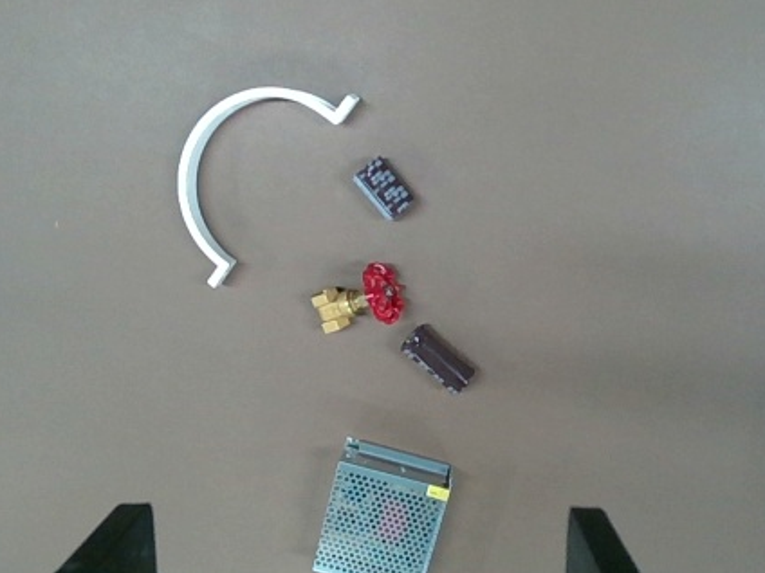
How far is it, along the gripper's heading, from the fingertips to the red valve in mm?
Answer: roughly 406 millimeters
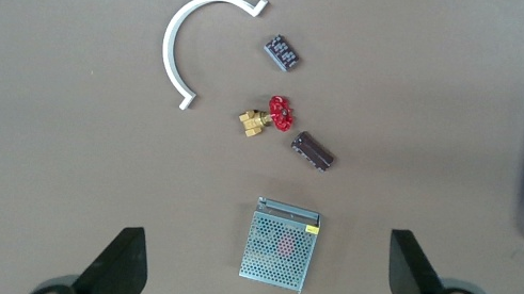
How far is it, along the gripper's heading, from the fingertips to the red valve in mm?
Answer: roughly 419 millimeters
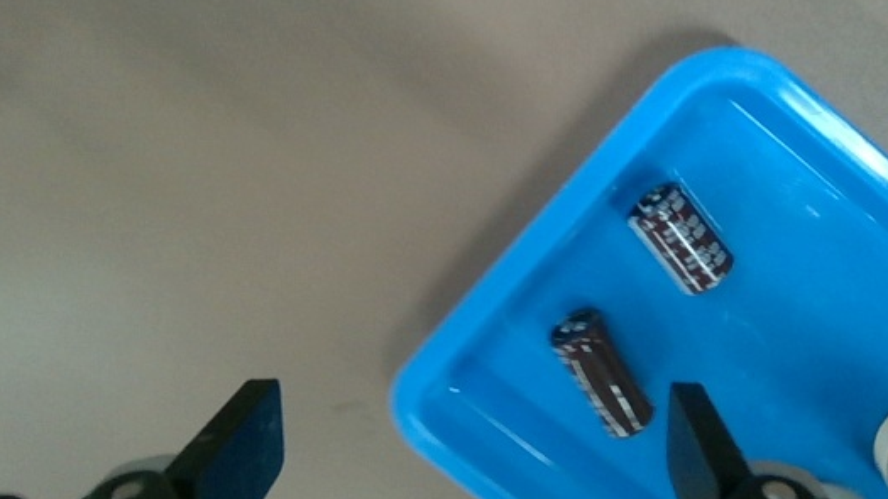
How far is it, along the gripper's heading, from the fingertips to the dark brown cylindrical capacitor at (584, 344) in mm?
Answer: roughly 151 millimeters
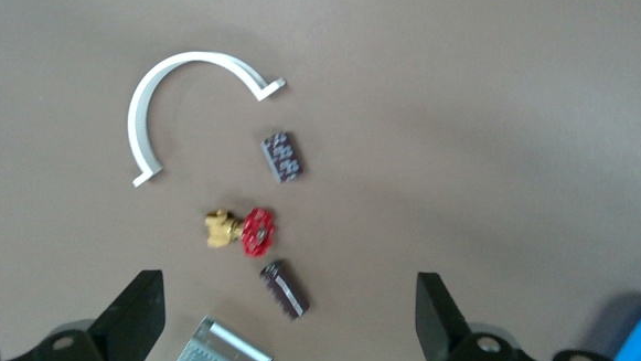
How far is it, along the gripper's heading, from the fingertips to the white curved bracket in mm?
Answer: roughly 303 millimeters
